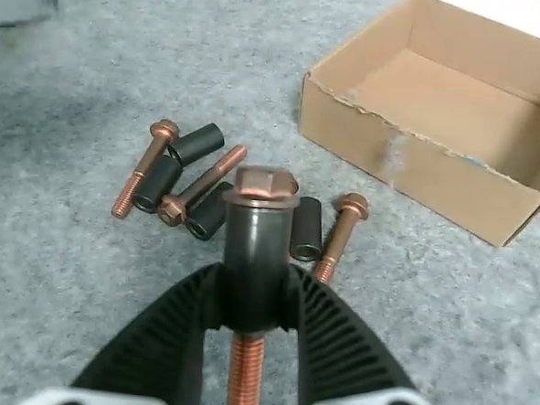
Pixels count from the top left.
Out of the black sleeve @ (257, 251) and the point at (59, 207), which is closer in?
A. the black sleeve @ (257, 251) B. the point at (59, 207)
A. the black sleeve @ (257, 251)
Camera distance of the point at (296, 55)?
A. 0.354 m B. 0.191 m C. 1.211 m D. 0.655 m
A. 0.354 m
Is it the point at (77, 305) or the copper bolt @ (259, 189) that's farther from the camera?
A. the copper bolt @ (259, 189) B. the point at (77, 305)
B. the point at (77, 305)
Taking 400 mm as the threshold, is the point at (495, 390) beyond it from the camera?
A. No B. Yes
A. No
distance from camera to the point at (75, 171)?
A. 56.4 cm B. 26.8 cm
B. 26.8 cm
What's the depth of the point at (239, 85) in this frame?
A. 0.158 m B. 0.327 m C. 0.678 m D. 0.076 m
B. 0.327 m
